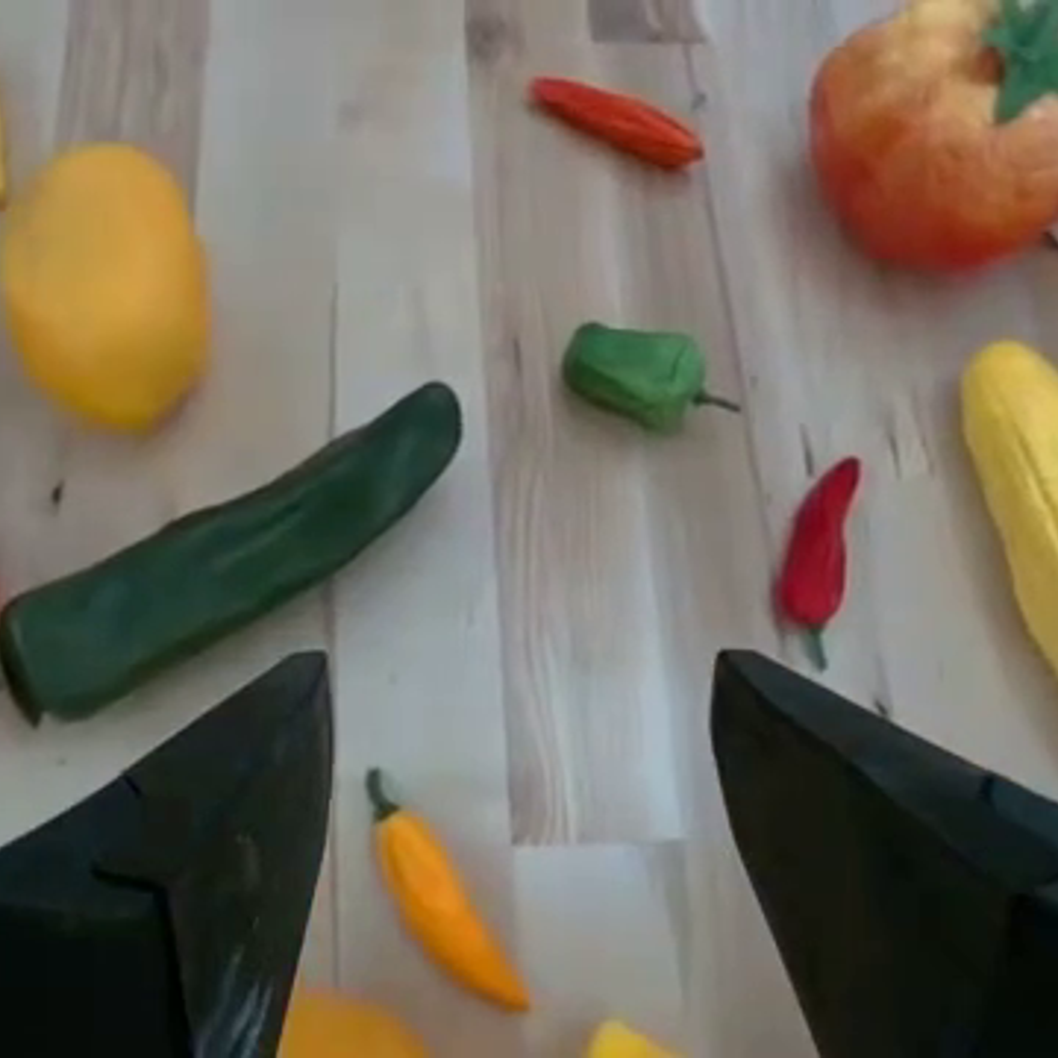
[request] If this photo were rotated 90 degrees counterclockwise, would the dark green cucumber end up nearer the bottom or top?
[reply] Bottom
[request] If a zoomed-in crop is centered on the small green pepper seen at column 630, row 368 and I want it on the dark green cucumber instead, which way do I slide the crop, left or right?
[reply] Left
